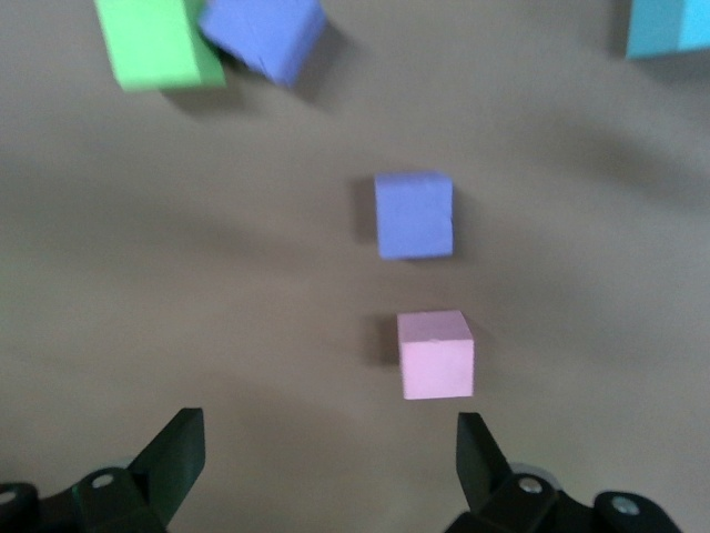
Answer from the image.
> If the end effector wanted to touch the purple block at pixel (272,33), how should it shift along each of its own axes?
4.9 cm to the left, 21.4 cm up and 15.0 cm forward
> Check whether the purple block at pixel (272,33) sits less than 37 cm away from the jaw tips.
yes
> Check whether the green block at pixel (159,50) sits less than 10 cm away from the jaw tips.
no
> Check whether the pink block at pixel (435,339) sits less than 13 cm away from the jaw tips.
no
